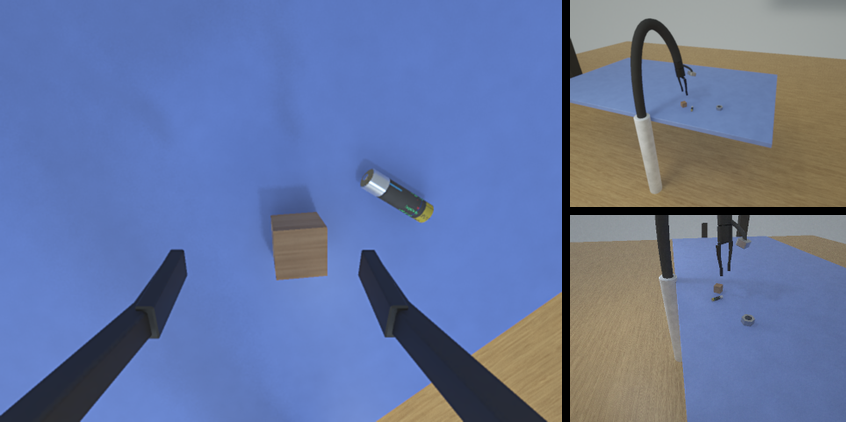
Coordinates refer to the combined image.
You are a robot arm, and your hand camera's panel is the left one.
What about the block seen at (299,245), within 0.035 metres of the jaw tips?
No

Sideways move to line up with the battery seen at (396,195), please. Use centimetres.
right by 7.8

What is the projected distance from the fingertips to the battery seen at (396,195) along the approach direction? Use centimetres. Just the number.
7.4

